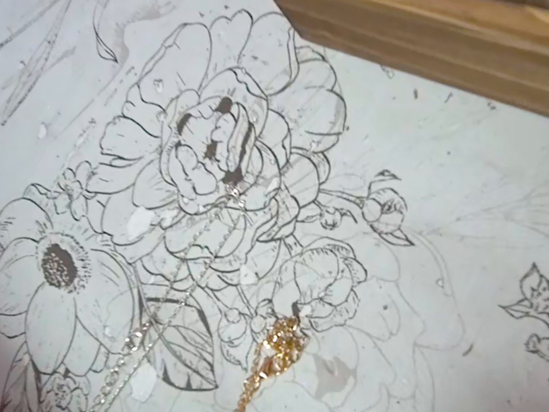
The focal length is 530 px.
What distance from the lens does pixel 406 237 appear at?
0.513ft

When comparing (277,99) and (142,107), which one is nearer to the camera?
(277,99)

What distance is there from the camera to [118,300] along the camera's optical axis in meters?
0.20

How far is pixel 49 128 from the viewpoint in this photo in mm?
256

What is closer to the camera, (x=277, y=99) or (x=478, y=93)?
(x=478, y=93)

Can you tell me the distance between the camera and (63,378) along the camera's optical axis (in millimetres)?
205

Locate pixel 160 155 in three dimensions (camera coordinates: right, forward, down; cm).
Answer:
(-4.4, 21.6, -1.8)

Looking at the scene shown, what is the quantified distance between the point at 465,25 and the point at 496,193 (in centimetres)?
4.5

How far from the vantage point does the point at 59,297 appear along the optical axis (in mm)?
219

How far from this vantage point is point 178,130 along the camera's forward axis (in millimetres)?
216

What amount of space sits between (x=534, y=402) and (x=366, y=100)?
101mm

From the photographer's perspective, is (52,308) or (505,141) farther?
(52,308)

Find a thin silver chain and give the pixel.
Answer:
(105, 403)

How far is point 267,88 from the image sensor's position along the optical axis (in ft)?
0.66

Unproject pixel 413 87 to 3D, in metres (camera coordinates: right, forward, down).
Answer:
(0.045, 0.172, -0.035)

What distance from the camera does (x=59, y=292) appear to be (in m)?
0.22

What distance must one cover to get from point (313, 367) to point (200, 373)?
42 mm

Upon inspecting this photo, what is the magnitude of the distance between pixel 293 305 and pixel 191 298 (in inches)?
1.59
